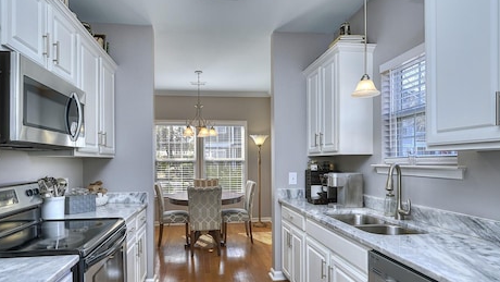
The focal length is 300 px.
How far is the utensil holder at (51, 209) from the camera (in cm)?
216.4
